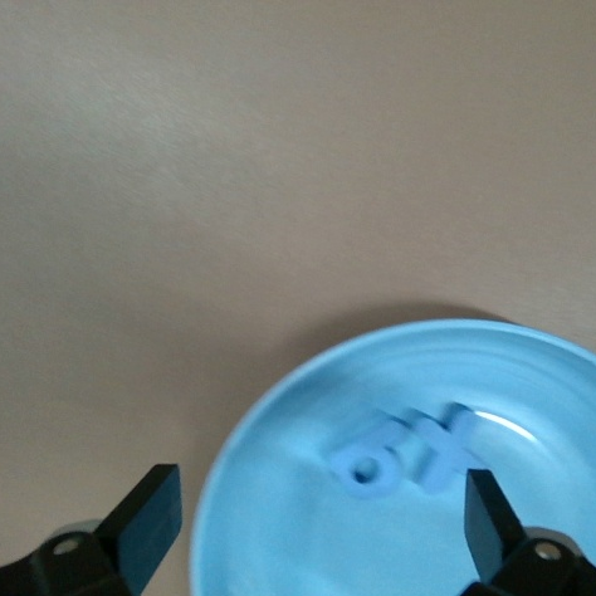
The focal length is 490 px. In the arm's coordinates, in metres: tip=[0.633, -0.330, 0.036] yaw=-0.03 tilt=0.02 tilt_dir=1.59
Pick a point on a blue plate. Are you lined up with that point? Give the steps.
Blue plate: pixel (590, 462)
Going straight down, the gripper lands at: (329, 457)
Error right in the picture ≈ 0.105 m
Error up in the picture ≈ -0.004 m
Picture right, in the arm's axes = (cos(yaw), sin(yaw)) = (cos(-0.03), sin(-0.03)) = (1.000, -0.030)
Picture up, in the arm's axes = (-sin(yaw), cos(yaw)) = (0.030, 1.000)
Move = error right * picture right + error up * picture up = 0.105 * (1.000, -0.030) + (-0.004) * (0.030, 1.000) = (0.105, -0.007) m
Goal = tip + move = (0.633, -0.330) + (0.105, -0.007) = (0.738, -0.337) m
Length of the move = sqrt(0.105^2 + (-0.007)^2) = 0.105 m
Lined up (within 0.02 m)? 0.105 >= 0.02, so no
